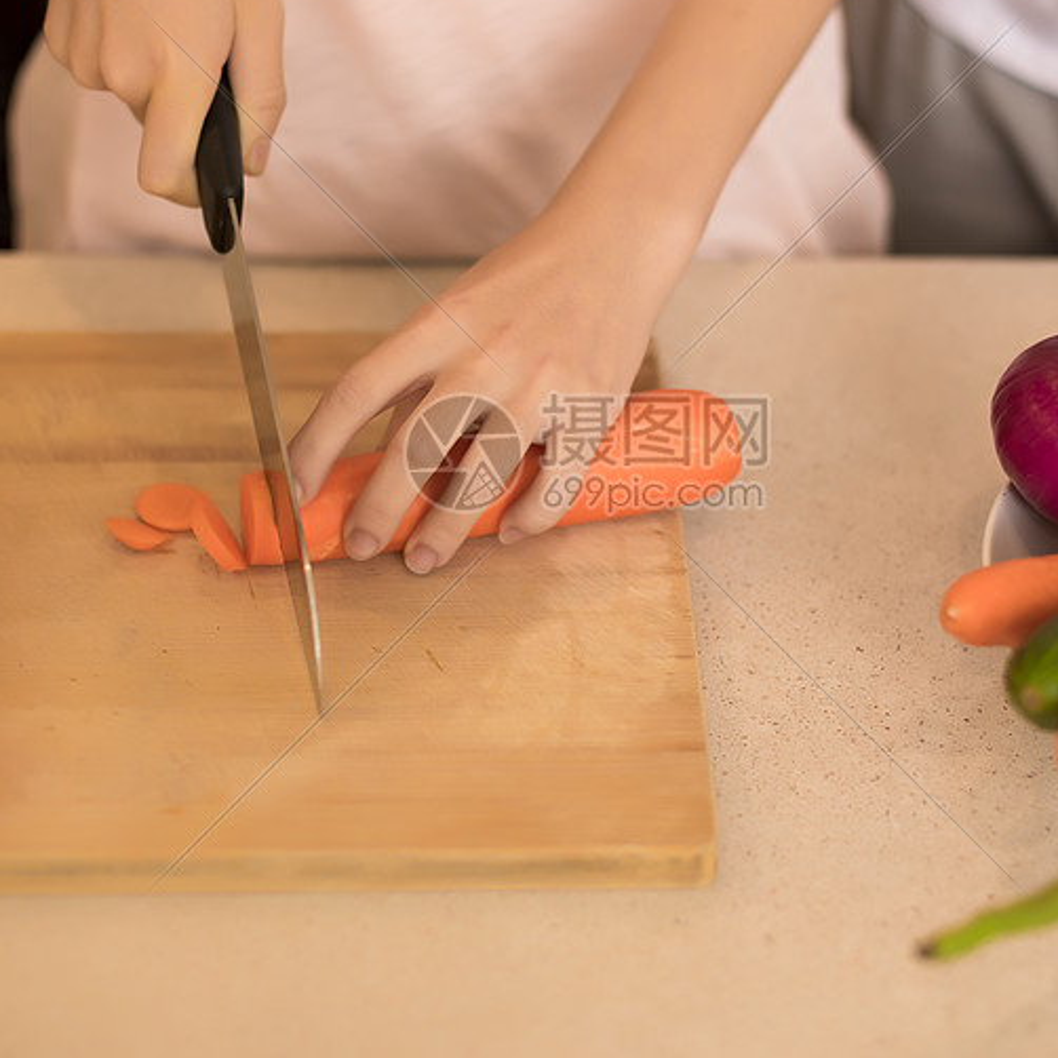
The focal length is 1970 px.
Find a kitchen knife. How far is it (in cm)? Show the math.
Pixel: (253, 353)
Endpoints: (222, 74), (317, 713)
Span in pixels = √((317 − 222)² + (713 − 74)²) = 646 px
Physical span ≈ 22.5 cm
Depth = focal length × physical span ÷ span in pixels = 1970 × 22.5 ÷ 646 = 68.6 cm
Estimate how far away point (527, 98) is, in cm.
90.7
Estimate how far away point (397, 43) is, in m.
0.87
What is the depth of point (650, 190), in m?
0.76
